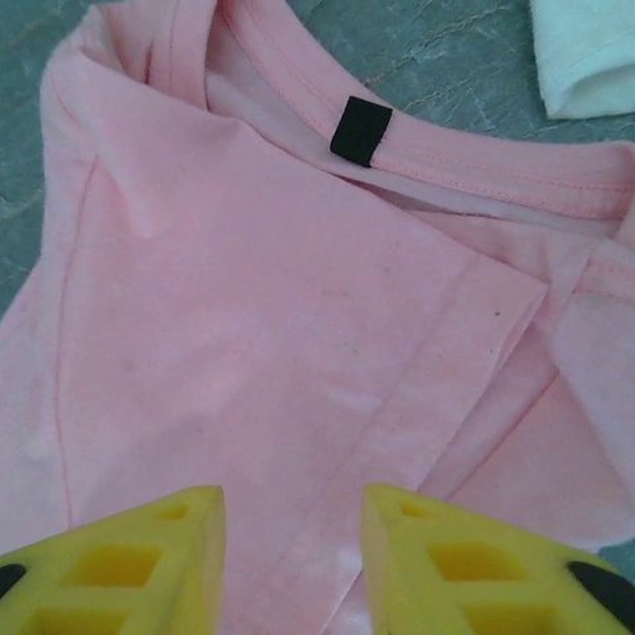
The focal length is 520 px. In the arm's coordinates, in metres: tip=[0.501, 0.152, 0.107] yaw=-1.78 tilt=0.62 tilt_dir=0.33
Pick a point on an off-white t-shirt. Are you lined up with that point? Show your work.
Off-white t-shirt: at (618, 54)
Going straight down, the gripper lands at: (379, 434)
Offset right in the image ≈ 0.071 m
Offset up in the image ≈ 0.109 m
Image right, in the arm's axes = (cos(yaw), sin(yaw)) = (cos(-1.78), sin(-1.78)) = (-0.208, -0.978)
Image up, in the arm's axes = (-sin(yaw), cos(yaw)) = (0.978, -0.208)
Move = offset right × image right + offset up × image up = 0.071 × (-0.208, -0.978) + 0.109 × (0.978, -0.208) = (0.092, -0.092) m
Target = tip + move = (0.501, 0.152) + (0.092, -0.092) = (0.593, 0.060) m
Distance to move = √(0.092² + (-0.092)²) = 0.130 m
Lined up (within 0.02 m)? 0.130 ≥ 0.02, so no
